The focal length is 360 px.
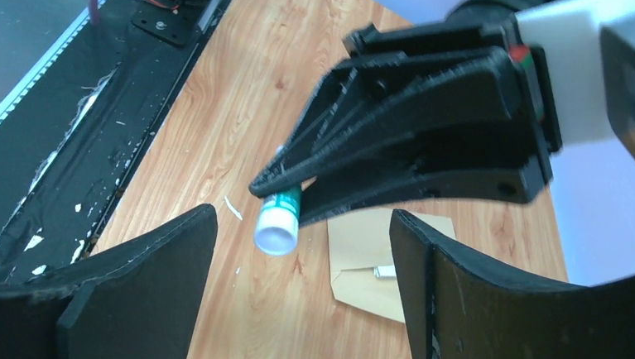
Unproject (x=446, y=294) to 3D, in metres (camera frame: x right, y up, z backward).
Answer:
(0.031, -0.027, -0.084)

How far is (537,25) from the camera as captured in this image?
11.7 cm

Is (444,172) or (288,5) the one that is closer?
(444,172)

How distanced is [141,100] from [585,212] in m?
0.76

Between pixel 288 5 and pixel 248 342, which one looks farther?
pixel 288 5

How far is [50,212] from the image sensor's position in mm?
326

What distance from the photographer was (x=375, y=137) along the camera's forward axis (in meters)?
0.15

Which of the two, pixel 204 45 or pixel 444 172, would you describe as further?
pixel 204 45

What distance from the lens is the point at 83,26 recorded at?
0.42 m

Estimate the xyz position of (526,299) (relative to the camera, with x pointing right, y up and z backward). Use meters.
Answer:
(0.031, -0.018, -0.052)

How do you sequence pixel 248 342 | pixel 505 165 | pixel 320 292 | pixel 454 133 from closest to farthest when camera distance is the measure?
pixel 505 165 → pixel 454 133 → pixel 248 342 → pixel 320 292

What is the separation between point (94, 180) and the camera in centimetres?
35.5

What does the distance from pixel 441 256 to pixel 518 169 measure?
67 millimetres

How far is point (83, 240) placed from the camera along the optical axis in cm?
33.0

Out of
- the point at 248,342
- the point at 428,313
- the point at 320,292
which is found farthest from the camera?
the point at 320,292

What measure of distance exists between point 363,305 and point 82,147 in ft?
1.16

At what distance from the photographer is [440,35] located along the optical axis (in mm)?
147

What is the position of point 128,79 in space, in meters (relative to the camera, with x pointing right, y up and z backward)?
(-0.223, 0.118, -0.415)

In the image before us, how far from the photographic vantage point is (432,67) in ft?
0.46

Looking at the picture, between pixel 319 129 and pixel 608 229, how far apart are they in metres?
0.67

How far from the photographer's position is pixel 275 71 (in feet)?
1.73

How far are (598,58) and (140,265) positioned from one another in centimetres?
14.7

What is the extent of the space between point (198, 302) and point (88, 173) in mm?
299
